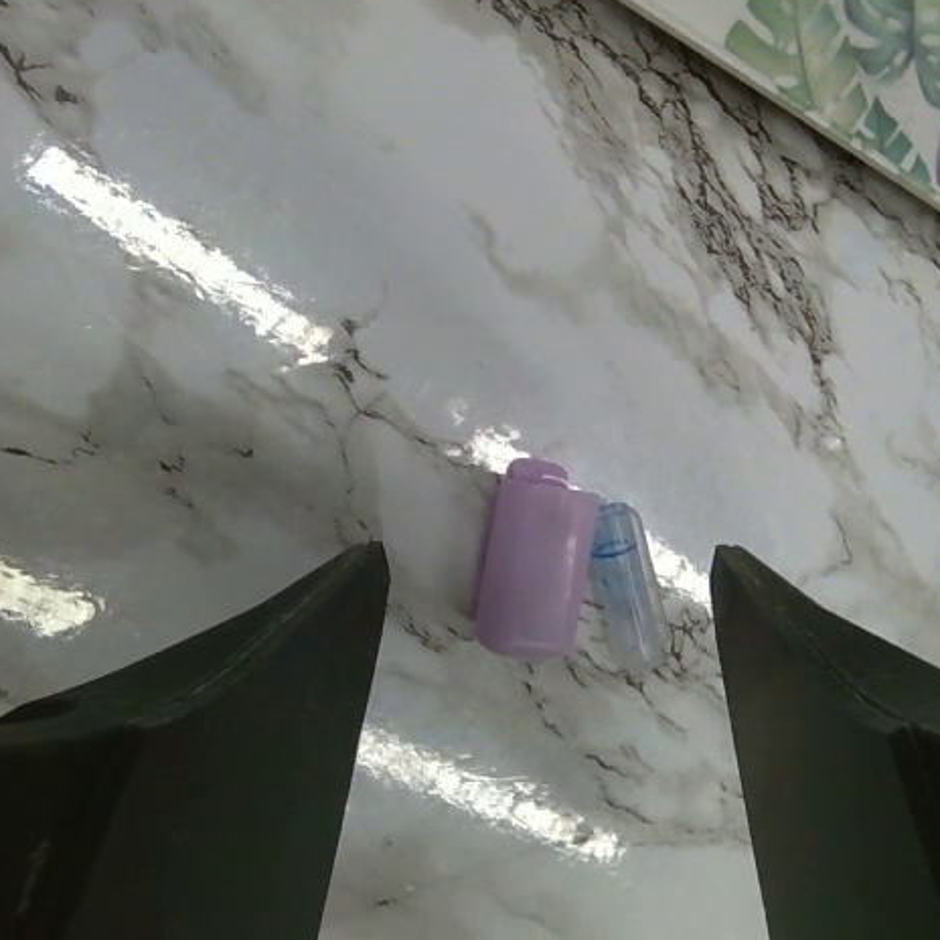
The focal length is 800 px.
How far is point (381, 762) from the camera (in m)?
0.183
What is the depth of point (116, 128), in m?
0.152
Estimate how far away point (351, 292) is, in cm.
17.3
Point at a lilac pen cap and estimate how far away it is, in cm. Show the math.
Position in the image: (543, 519)
Opposite edges: (518, 657), (555, 464)
Apparent span = sqrt((555 - 518)^2 + (657 - 464)^2) = 197 px
True span: about 4.7 cm
Depth = focal length * true span / apparent span = 800 * 4.7 / 197 = 19.1 cm
